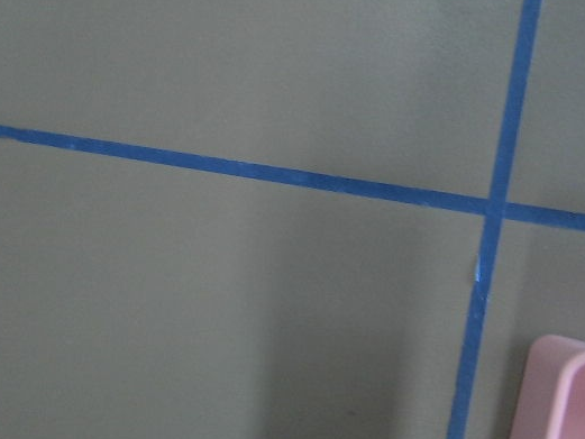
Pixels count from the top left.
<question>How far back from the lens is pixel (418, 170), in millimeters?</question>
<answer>Roughly 314 millimeters</answer>
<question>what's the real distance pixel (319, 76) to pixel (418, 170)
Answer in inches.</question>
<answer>Roughly 3.4 inches</answer>
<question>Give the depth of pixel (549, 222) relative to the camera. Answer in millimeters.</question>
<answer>Roughly 295 millimeters</answer>
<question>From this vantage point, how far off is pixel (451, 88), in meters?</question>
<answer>Roughly 0.312 meters</answer>
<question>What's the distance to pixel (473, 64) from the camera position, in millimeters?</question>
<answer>Roughly 309 millimeters</answer>
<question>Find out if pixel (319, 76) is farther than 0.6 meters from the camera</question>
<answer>No</answer>
